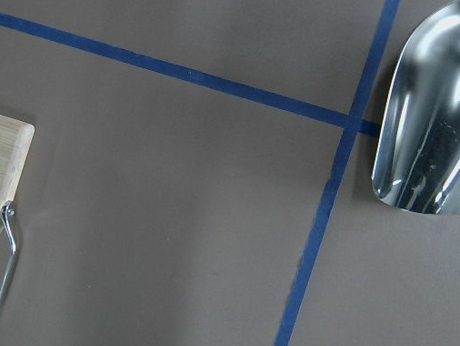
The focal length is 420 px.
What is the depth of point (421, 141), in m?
0.28
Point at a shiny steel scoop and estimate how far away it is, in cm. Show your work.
Position in the image: (420, 175)
Edges: (420, 24), (420, 212)
Span in the image = 212 − 24 = 188 px
Real span ≈ 12.6 cm
Depth = focal length × real span / span in the image = 420 × 12.6 / 188 = 28.1 cm
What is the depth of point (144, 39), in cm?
31.8
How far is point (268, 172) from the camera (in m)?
0.31
